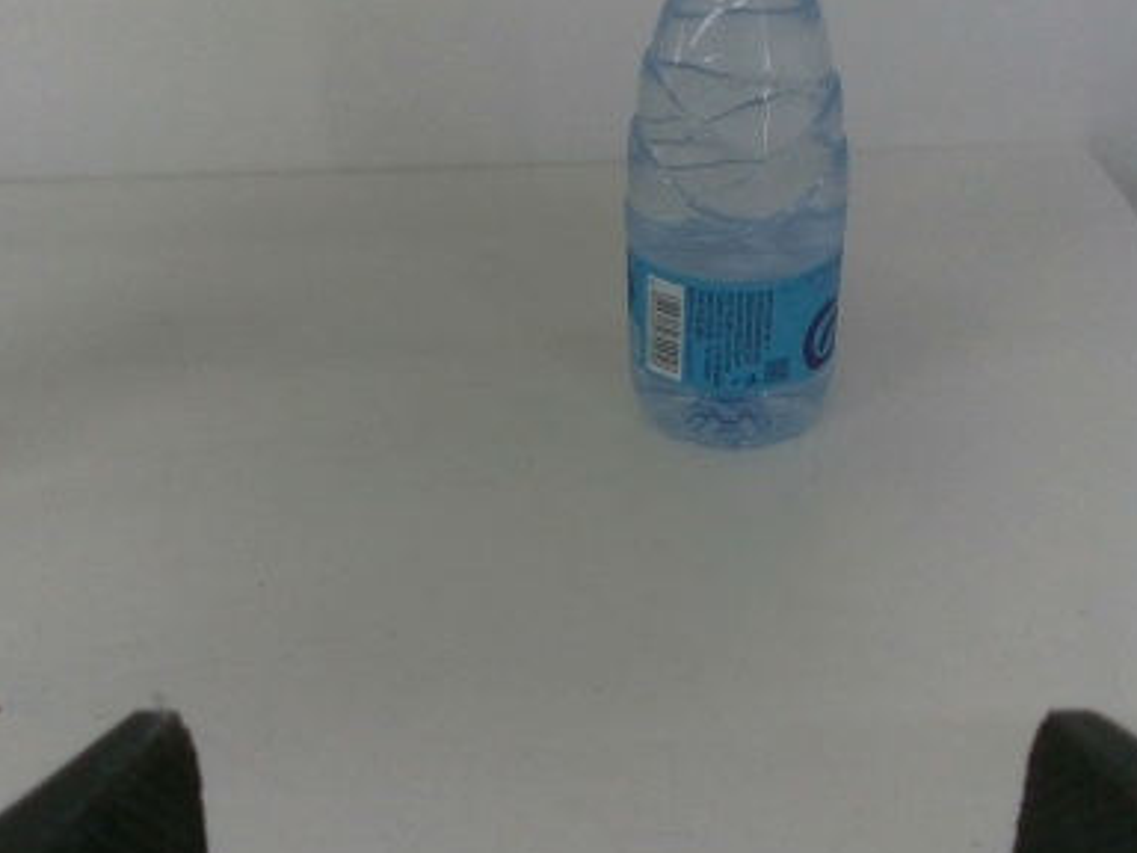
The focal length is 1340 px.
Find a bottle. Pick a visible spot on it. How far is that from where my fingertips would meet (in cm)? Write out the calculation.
Where the fingertips would meet: pixel (613, 811), depth ~ 11.9 cm
Bottle: pixel (738, 146), depth ~ 36.4 cm
Ahead = object depth - fingertip depth = 36.4 - 11.9 = 24.5 cm
Right of the fingertips ~ 4.7 cm
Down from the fingertips ~ -11.5 cm
Straight-line distance = sqrt(ahead**2 + right**2 + down**2) = sqrt(24.5**2 + 4.7**2 + (-11.5)**2) = 27.5 cm
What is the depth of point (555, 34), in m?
0.59
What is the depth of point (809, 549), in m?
0.39
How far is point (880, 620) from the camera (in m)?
0.36
